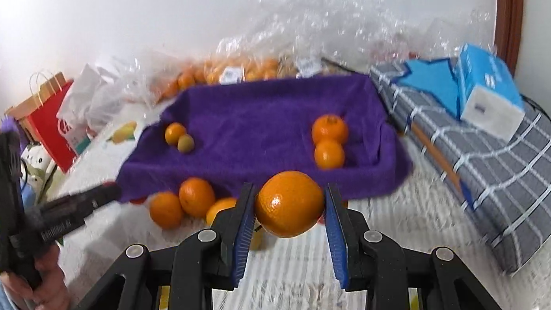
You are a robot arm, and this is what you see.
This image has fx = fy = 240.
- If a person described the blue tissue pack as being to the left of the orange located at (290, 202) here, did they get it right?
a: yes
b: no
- b: no
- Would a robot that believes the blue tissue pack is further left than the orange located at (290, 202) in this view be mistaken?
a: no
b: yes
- b: yes
